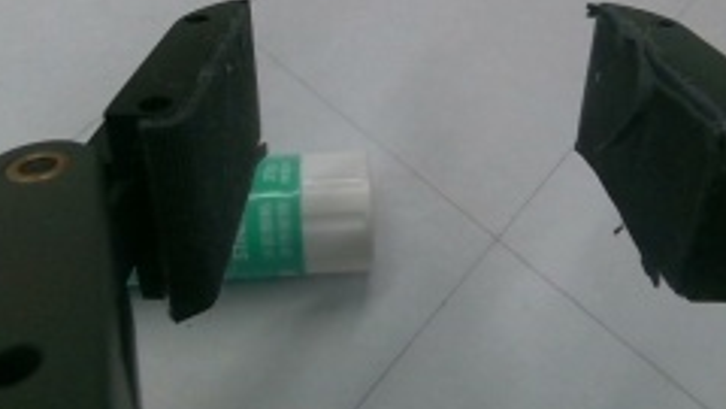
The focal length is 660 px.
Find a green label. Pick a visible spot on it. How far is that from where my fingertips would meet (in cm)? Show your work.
Where the fingertips would meet: at (407, 86), depth ≈ 10.8 cm
Green label: at (267, 240), depth ≈ 12.8 cm
Ahead = object depth − fingertip depth = 12.8 − 10.8 = 2.0 cm
Right of the fingertips ≈ -2.6 cm
Down from the fingertips ≈ 2.9 cm
Total distance = √(ahead² + right² + down²) = √(2.0² + (-2.6)² + 2.9²) = 4.4 cm
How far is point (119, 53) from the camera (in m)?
0.17
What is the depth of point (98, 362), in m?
0.05
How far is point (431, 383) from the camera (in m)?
0.13
